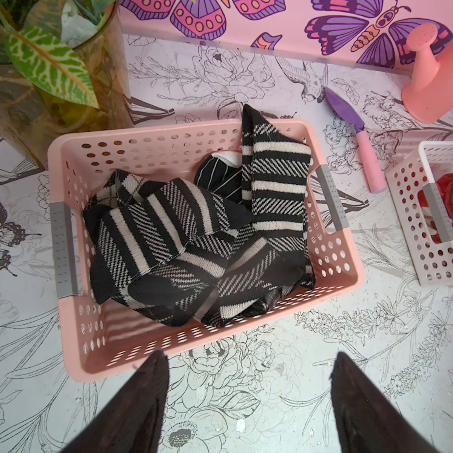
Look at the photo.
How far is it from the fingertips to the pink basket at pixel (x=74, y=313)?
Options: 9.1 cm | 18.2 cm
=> 18.2 cm
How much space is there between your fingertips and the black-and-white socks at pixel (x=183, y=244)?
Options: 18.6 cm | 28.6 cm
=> 18.6 cm
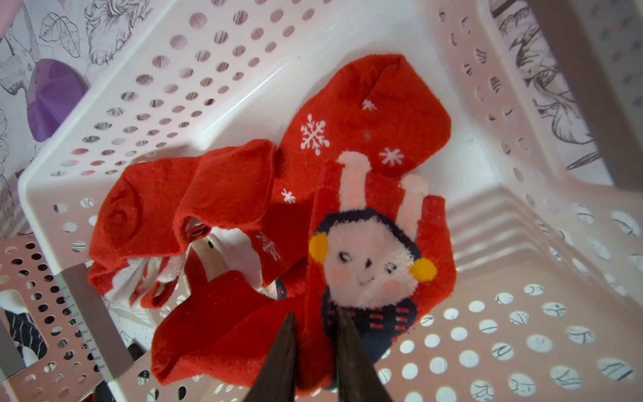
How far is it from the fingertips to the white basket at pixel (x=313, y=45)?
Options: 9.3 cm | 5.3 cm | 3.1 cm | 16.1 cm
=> 16.1 cm
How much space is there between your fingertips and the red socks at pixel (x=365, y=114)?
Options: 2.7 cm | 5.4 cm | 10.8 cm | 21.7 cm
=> 10.8 cm
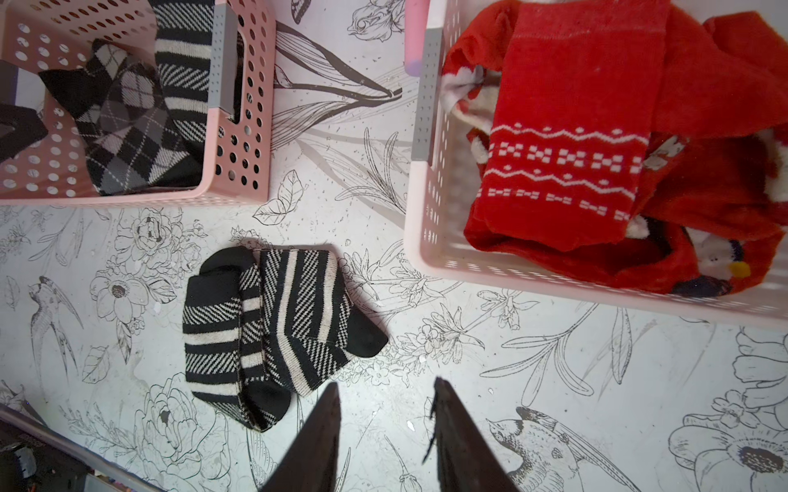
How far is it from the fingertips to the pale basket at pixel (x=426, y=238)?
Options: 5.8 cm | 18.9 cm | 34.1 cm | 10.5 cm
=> 10.5 cm
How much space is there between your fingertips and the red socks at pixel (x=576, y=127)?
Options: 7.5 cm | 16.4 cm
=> 16.4 cm
